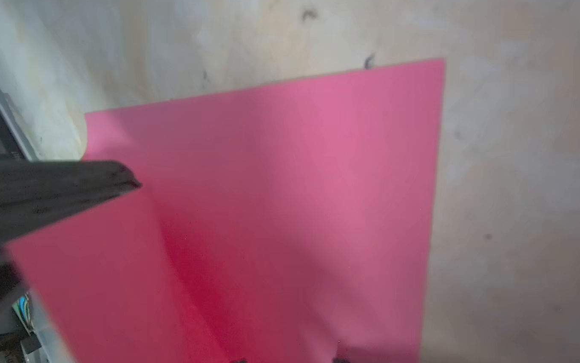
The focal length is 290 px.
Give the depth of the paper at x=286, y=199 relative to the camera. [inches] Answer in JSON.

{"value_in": 3.3}

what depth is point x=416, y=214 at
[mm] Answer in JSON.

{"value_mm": 63}

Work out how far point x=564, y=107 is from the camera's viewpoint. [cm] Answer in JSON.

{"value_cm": 4.6}

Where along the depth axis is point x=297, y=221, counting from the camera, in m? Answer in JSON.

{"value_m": 0.083}

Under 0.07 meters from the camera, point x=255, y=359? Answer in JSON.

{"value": false}

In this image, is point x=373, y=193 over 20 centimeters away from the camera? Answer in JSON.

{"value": false}

